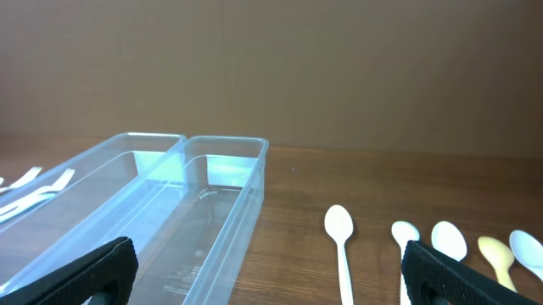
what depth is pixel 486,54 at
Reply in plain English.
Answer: The camera depth at pixel 486,54 is 48.4 centimetres.
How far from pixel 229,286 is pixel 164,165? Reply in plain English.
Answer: The vector from pixel 164,165 to pixel 229,286 has a length of 20.9 centimetres.
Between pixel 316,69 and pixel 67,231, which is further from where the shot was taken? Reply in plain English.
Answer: When pixel 67,231 and pixel 316,69 are compared by camera distance, the farther is pixel 316,69.
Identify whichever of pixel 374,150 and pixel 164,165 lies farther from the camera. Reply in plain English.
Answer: Given pixel 374,150 and pixel 164,165, the farther one from the lens is pixel 374,150.
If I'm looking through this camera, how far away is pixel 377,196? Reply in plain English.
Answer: The photo places pixel 377,196 at a depth of 44.6 centimetres.
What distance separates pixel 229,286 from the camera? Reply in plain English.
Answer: The range from the camera to pixel 229,286 is 28.8 centimetres.
